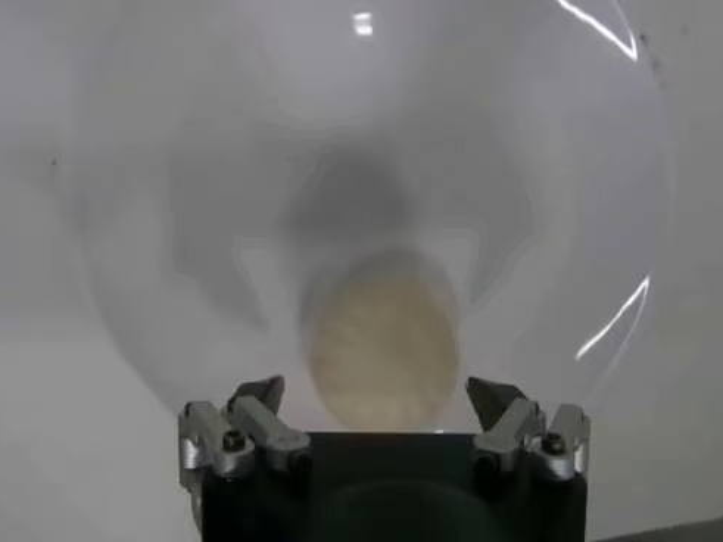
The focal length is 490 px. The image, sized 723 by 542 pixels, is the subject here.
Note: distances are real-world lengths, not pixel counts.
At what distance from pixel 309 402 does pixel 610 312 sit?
186 millimetres

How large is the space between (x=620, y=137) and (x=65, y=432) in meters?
0.346

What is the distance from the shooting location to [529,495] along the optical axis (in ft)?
0.454

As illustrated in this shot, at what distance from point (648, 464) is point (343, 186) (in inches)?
10.18

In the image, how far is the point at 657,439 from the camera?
30.6 cm

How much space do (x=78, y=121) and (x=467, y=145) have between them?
0.204 meters

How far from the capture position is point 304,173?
10.27 inches

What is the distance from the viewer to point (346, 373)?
0.269 metres

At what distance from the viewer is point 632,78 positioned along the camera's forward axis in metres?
0.286

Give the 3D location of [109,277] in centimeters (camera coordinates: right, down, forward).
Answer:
(-12.9, 0.3, 24.6)

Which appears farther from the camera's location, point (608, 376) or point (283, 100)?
point (608, 376)

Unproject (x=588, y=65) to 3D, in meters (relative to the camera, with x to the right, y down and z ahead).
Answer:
(0.127, -0.115, 0.275)

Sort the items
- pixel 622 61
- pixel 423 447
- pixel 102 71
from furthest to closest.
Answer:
pixel 622 61, pixel 102 71, pixel 423 447

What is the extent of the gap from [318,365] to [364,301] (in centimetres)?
4.4

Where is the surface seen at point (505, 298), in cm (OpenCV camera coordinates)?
(8.3, 1.6, 28.1)

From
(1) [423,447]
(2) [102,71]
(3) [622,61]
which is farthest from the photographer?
(3) [622,61]

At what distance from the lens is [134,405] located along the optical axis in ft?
0.828

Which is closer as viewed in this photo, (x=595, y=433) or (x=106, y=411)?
(x=106, y=411)

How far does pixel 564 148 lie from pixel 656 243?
82 millimetres

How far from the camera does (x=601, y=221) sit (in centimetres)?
28.6

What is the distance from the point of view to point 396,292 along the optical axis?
0.271 m

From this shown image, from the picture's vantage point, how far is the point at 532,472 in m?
0.148

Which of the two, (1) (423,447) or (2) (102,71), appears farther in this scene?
(2) (102,71)
